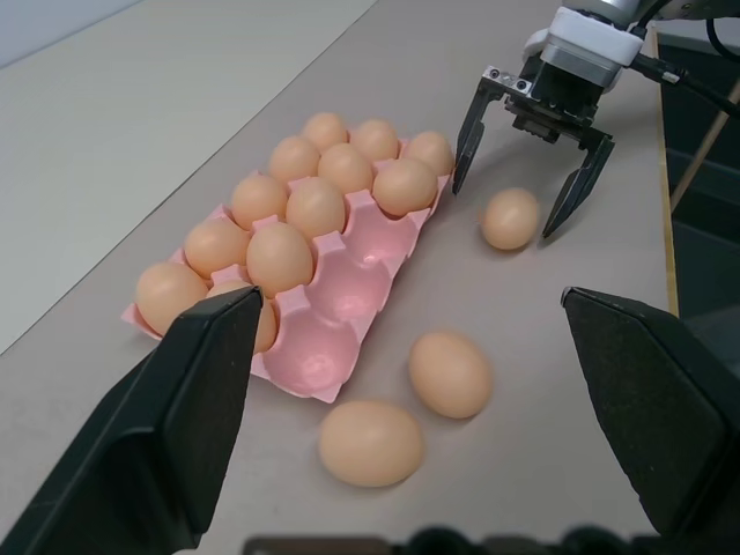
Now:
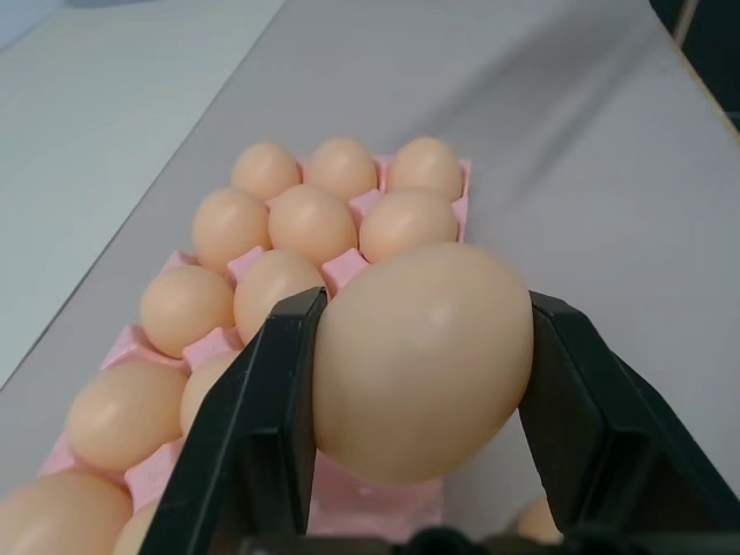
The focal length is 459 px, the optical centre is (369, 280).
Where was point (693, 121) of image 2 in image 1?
[639, 163]
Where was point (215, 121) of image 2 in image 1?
[297, 88]
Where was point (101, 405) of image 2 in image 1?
[206, 236]
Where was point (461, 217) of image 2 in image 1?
[440, 186]
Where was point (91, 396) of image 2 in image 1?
[202, 230]
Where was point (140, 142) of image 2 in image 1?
[239, 92]
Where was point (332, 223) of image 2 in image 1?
[358, 172]
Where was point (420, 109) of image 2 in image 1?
[449, 112]
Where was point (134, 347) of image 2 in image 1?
[225, 215]
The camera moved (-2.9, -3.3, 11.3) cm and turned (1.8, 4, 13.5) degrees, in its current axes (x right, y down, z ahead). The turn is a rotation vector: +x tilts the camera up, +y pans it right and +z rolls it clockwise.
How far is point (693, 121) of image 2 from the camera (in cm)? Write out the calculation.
In image 1: (639, 163)
Lens distortion: small
Without the rotation = (639, 163) rotated by (-1.8, -4, -13.5) degrees = (565, 129)
Shift in x = 565 - 693 = -128 px
Pixels from centre = 565 - 369 = 196 px
Depth = (focal length · move right - pixels from centre · move ahead) / shift = (459 · (-2.9) - 196 · 11.3) / (-128) = (-1331.1 - 2214.8) / (-128) = -3545.9 / (-128) = 27.7 cm
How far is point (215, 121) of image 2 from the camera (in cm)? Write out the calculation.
In image 1: (297, 88)
Lens distortion: small
Without the rotation = (297, 88) rotated by (-1.8, -4, -13.5) degrees = (223, 127)
Shift in x = 223 - 215 = 8 px, too small to triangulate
Depth ≈ 36.6 cm
